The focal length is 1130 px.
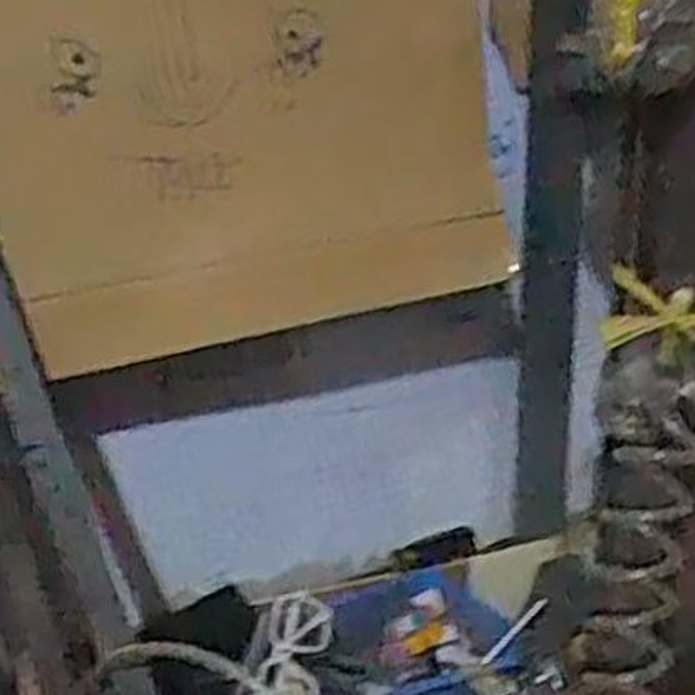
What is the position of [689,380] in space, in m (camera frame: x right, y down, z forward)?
(0.240, 0.024, 0.807)

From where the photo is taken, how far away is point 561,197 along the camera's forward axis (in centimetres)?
105.4

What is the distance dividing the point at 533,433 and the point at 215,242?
43.0 cm

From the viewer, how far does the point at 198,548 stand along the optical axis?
1.005 metres

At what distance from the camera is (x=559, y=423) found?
1.158m

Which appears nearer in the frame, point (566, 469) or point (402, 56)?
point (402, 56)

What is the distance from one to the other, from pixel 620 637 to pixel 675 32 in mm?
541

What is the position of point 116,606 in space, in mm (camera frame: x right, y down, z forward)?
(-197, 221, 951)

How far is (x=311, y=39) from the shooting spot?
0.873m

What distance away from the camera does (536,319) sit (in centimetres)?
111.3

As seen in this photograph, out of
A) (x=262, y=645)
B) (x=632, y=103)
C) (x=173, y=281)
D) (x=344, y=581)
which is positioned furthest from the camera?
(x=344, y=581)

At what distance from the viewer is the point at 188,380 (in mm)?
944

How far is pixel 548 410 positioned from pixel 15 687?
1.884 ft

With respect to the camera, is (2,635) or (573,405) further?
(573,405)

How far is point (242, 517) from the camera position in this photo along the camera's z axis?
102.4cm

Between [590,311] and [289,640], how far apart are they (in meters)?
0.435

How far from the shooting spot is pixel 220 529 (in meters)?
1.014

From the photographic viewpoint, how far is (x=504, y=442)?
1.144 metres

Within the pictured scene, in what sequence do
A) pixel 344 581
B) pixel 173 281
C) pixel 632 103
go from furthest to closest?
pixel 344 581, pixel 173 281, pixel 632 103

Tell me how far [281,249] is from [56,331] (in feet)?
0.658

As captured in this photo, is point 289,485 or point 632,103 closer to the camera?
point 632,103

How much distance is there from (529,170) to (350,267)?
0.191 metres

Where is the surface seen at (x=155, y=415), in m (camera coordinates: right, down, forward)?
(-0.162, 0.057, 0.945)
